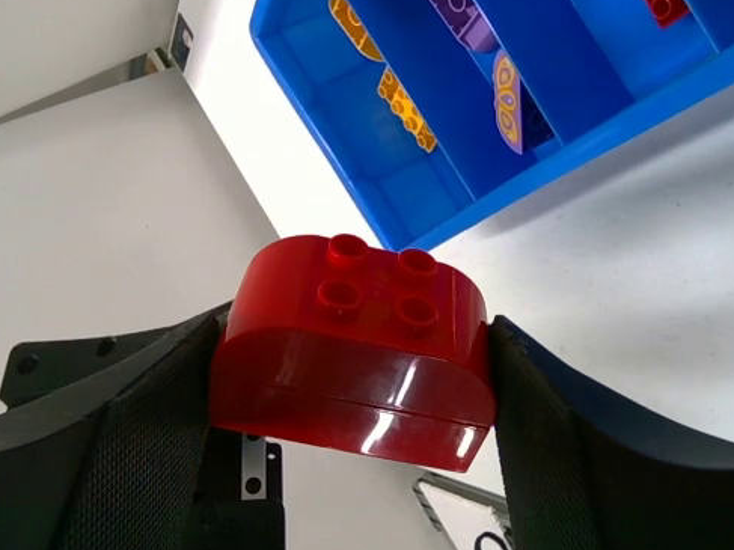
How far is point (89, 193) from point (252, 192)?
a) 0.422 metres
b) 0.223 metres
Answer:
b) 0.223 metres
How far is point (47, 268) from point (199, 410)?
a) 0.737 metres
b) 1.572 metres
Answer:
a) 0.737 metres
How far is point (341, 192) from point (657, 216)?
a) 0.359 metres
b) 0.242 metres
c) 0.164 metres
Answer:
a) 0.359 metres
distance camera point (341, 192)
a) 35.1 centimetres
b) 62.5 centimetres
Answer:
b) 62.5 centimetres
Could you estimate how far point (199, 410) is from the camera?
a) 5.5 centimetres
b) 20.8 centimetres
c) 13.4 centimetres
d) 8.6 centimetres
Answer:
c) 13.4 centimetres
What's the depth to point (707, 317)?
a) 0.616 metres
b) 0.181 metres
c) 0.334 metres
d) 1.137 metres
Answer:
c) 0.334 metres
